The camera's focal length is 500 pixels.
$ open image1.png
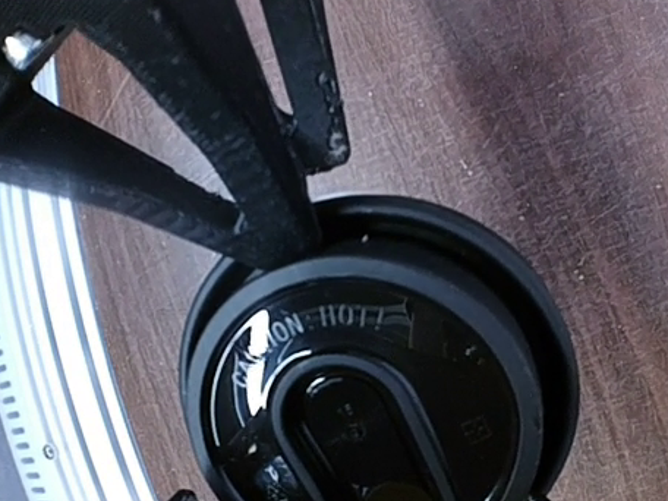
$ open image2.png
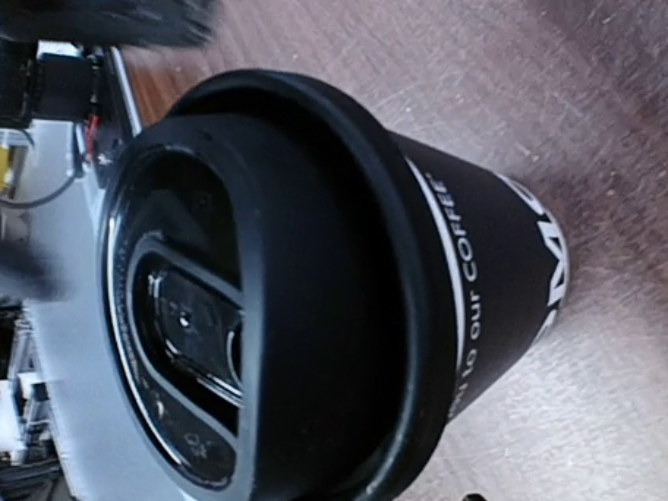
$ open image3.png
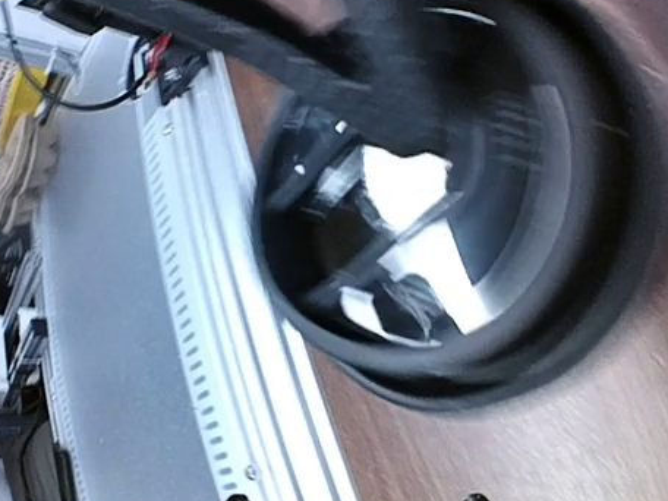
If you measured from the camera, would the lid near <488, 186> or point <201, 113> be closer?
lid near <488, 186>
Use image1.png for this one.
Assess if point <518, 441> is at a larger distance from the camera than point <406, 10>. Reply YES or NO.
NO
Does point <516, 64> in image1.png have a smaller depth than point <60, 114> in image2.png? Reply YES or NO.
YES
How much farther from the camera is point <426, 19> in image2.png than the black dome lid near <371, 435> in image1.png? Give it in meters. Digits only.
0.094
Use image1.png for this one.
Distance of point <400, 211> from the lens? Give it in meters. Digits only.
0.095
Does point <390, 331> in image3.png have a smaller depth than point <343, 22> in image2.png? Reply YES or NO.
YES
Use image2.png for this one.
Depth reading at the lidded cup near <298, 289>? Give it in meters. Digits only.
0.060
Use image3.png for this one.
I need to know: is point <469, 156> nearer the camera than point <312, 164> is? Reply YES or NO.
YES
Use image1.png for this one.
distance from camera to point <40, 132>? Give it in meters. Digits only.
0.076
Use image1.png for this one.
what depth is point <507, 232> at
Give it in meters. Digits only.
0.198
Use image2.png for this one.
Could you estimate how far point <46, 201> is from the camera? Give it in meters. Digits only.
0.584
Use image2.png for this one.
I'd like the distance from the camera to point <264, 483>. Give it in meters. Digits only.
0.065
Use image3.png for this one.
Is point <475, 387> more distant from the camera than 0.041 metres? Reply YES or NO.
YES
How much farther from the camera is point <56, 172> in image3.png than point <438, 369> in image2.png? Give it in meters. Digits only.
0.601
